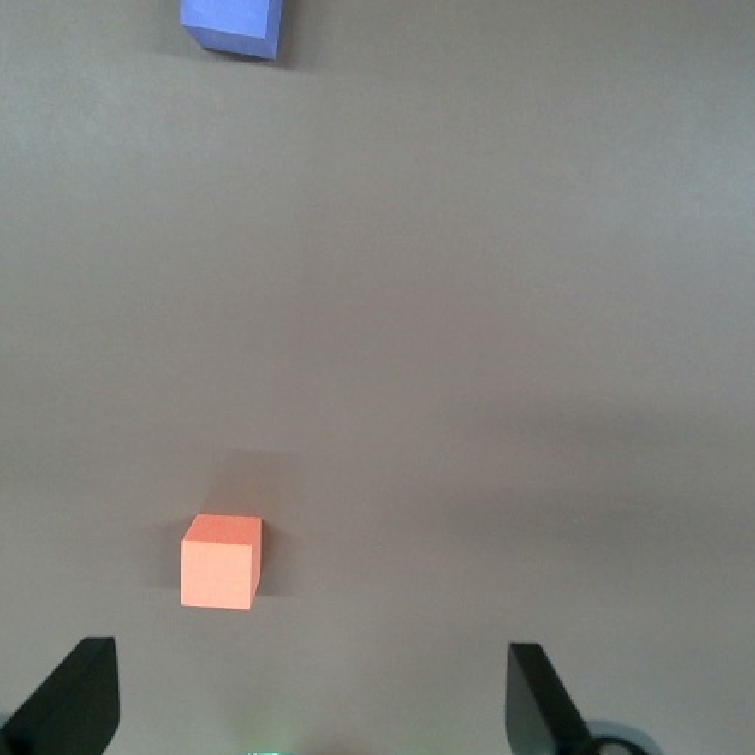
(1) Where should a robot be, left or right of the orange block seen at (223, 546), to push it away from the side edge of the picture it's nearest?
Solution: Left.
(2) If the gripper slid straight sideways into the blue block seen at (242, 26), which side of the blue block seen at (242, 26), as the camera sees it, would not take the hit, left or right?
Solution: Left.
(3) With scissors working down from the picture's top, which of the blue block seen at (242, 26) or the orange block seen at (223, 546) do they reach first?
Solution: The blue block.
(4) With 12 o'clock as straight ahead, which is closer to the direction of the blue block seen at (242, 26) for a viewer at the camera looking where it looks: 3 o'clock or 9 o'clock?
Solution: 9 o'clock.
